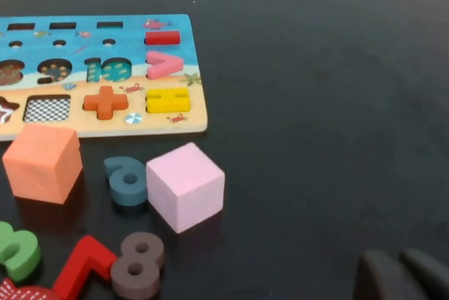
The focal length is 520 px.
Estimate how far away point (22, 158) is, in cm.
34.8
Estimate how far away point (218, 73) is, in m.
0.496
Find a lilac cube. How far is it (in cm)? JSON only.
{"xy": [186, 182], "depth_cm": 33.5}
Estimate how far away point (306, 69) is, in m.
0.504
